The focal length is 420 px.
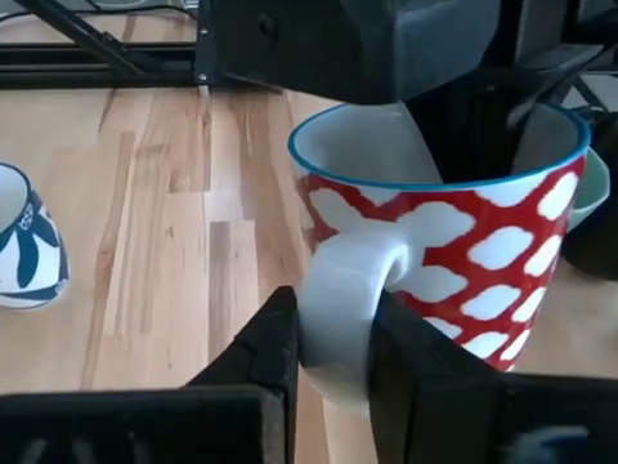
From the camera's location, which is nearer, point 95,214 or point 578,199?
point 578,199

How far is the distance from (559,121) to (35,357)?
373 millimetres

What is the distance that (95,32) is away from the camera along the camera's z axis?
0.474 metres

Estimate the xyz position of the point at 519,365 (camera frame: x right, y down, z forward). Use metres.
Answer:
(0.152, 0.097, 0.310)

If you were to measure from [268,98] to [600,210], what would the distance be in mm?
377

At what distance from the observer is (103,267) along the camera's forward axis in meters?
0.370

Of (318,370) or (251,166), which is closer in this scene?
(318,370)

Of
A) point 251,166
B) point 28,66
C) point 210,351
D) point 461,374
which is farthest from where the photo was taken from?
point 28,66

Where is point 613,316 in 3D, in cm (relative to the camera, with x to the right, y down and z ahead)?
(23.9, 6.6, 34.0)

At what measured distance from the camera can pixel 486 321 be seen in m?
0.127

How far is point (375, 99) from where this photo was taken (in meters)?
0.079

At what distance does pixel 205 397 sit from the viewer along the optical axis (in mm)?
35

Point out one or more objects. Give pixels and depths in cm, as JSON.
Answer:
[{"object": "white handle", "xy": [345, 303], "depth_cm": 8.8}]

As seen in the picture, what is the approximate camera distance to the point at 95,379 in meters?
0.314

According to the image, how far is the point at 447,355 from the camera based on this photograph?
0.229 ft

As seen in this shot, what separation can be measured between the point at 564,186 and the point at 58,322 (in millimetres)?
367

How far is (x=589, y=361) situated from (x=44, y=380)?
16.12 inches

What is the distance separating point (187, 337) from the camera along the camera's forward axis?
1.122ft
